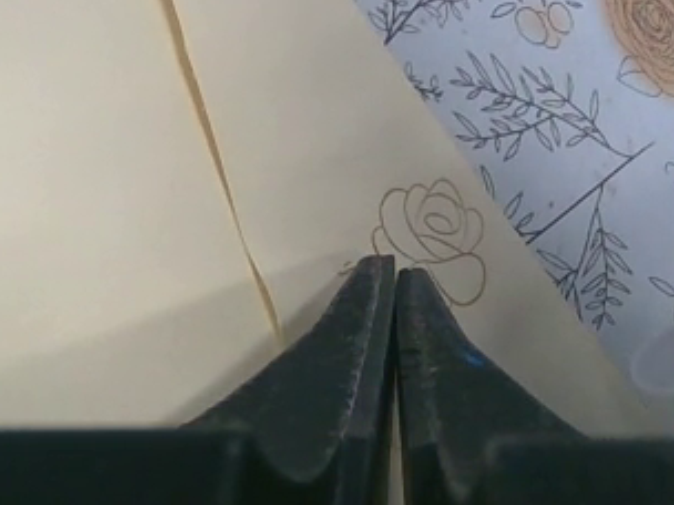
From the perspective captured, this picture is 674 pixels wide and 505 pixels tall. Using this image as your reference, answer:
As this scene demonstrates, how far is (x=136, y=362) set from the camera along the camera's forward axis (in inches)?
5.32

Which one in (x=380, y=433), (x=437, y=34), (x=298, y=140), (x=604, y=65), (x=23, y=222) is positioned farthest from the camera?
(x=604, y=65)

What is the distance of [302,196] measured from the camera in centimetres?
15.3

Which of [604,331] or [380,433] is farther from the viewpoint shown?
[604,331]

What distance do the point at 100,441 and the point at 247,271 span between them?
0.365 ft

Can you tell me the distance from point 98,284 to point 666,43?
15.8 cm

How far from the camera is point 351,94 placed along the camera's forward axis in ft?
0.531

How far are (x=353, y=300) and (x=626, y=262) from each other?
9.2cm

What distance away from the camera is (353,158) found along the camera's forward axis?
15.9cm

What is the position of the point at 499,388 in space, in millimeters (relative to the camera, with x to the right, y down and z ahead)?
(17, 14, 92)

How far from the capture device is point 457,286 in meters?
0.163

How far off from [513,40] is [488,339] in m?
0.068

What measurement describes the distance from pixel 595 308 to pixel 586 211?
0.071ft

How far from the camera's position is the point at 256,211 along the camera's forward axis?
149 mm

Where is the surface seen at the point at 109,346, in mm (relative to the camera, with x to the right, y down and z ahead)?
(-34, 14, 134)

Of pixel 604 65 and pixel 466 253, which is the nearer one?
pixel 466 253

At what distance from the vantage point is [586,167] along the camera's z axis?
19.2cm

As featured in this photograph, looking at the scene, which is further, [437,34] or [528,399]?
[437,34]

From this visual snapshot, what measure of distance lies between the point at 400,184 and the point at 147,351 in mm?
56

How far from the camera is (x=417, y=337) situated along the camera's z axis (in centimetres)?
10.8

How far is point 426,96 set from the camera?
0.172 meters

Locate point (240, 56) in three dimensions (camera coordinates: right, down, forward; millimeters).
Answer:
(-17, -35, 153)

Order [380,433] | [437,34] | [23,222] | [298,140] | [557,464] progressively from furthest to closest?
[437,34] > [298,140] > [23,222] > [380,433] > [557,464]
